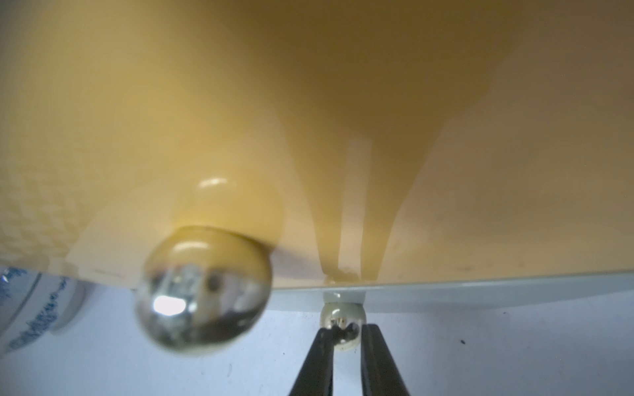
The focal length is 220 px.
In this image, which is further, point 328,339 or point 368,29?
point 328,339

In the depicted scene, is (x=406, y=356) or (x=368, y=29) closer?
(x=368, y=29)

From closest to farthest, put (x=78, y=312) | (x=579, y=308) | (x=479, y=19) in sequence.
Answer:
(x=479, y=19), (x=579, y=308), (x=78, y=312)

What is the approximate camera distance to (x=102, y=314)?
260mm

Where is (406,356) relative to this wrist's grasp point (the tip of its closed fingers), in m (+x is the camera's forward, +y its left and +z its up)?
(0.046, -0.043, -0.038)

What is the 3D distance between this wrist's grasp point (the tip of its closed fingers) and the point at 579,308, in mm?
137

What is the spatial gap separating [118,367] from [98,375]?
0.03m

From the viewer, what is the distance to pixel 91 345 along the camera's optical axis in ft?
0.80

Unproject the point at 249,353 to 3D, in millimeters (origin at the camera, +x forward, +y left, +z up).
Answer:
(171, 62, -107)

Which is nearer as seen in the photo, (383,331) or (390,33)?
(390,33)

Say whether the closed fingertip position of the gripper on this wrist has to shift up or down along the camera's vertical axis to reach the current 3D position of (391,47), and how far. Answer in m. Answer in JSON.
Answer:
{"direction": "up", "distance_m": 0.067}

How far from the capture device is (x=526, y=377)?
11.9cm

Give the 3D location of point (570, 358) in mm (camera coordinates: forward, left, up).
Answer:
(116, -126, -75)

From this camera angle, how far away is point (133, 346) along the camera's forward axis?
8.59 inches

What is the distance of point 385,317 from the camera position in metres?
0.15

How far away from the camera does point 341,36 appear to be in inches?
0.91

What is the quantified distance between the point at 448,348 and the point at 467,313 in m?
0.02

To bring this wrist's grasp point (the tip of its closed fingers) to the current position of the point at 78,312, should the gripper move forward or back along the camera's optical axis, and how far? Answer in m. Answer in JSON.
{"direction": "forward", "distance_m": 0.185}

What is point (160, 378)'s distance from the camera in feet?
0.62

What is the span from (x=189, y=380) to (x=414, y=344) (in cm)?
17.9

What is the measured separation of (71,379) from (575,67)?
16.26 inches

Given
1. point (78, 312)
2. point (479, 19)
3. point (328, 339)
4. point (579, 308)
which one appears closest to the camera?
point (479, 19)

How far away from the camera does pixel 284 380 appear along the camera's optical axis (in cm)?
15.5

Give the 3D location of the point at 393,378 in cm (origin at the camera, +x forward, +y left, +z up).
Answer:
(6.2, -1.8, -4.5)

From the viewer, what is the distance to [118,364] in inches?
8.52

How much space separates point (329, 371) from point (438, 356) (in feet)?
0.33
